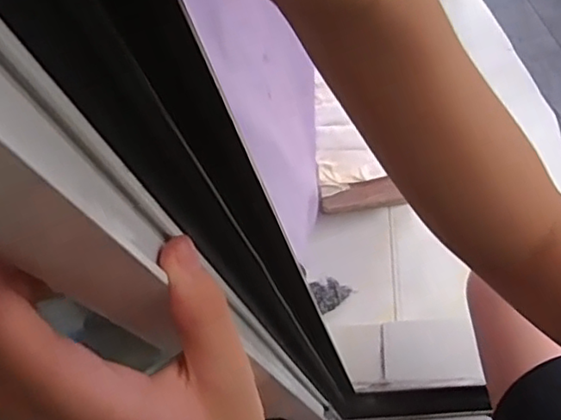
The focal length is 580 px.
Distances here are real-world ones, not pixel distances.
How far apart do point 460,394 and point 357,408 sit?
146 millimetres

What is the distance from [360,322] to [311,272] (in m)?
0.142

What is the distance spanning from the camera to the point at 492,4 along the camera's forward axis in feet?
3.840

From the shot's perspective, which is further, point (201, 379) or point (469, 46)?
point (469, 46)

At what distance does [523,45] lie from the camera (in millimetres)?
1107

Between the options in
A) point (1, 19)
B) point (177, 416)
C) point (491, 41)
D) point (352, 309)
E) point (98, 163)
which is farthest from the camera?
point (491, 41)

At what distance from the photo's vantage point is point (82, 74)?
147mm

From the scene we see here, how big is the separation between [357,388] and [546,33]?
0.798 meters

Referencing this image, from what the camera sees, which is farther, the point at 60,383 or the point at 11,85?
the point at 60,383

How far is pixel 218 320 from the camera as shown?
0.709 ft

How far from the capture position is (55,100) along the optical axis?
0.147 m

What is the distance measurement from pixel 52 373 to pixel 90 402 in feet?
0.043

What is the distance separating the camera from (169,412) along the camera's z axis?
197 mm

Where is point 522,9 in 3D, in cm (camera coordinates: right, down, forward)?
(50.7, -42.3, 113.4)

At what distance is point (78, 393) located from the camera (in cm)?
18.0

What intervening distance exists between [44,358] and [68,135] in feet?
0.205

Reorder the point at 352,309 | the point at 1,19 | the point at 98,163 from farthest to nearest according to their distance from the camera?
the point at 352,309
the point at 98,163
the point at 1,19

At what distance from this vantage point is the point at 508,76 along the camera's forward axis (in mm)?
1137

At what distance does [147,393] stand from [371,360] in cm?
70.7

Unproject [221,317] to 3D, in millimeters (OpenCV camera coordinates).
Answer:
(-19, 37, 217)

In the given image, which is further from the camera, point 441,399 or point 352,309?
point 352,309

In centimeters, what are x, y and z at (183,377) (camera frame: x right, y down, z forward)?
(-3.0, 5.6, 21.2)

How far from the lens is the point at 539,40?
110.7 cm
